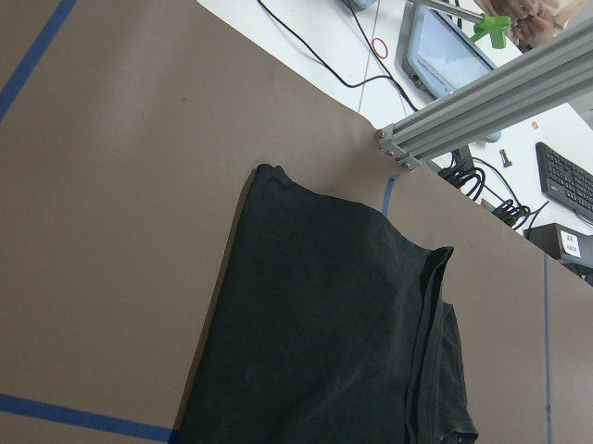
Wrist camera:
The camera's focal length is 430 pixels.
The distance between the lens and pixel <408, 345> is 0.513 m.
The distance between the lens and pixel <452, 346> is 0.547 m.
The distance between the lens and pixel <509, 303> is 0.669 m.
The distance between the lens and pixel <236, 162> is 0.436 m.
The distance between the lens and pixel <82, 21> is 0.375 m.
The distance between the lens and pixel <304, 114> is 0.507 m.
